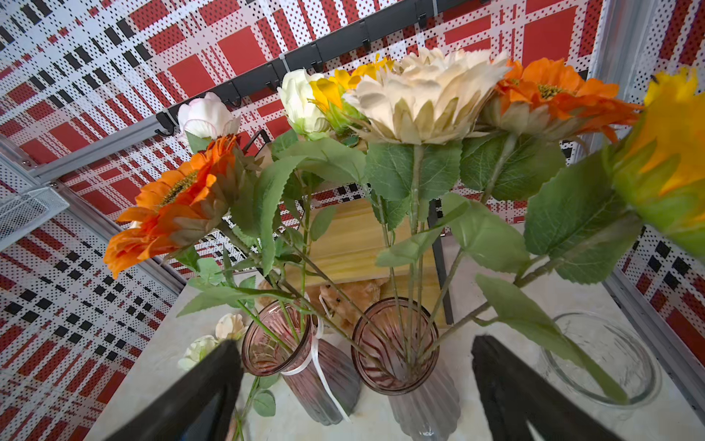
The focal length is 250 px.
If the image were rotated a full 360 degrees, which side would the leaf at pixel <493, 242> be on, right or left?
right
If you stood where the camera is, facing the same way, which way, right or left, would you turn your head to look straight at the stem at pixel <510, 143>?
right
Suppose someone pokes the leaf at pixel <493, 242> so it slides left in the picture; does it go toward the centre or away from the centre of the frame?
toward the centre
